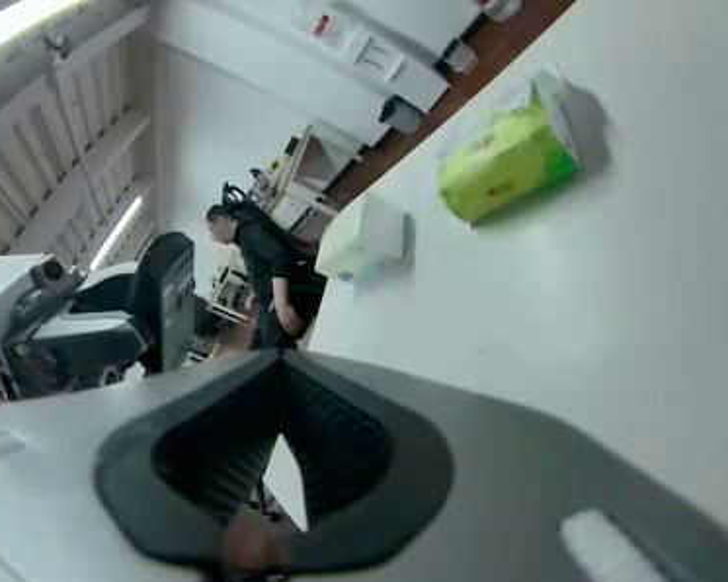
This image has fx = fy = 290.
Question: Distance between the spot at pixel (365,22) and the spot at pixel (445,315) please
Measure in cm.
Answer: I'd say 249.4 centimeters.

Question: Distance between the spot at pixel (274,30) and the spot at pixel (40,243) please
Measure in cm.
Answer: I'd say 325.2 centimeters.

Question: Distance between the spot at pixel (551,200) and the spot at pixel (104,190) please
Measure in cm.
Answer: I'd say 477.5 centimeters.

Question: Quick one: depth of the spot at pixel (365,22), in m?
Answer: Close to 1.720 meters.

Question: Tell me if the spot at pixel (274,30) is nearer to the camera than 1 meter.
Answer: No.

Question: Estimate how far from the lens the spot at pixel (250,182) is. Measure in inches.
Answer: Maybe 139.5 inches.

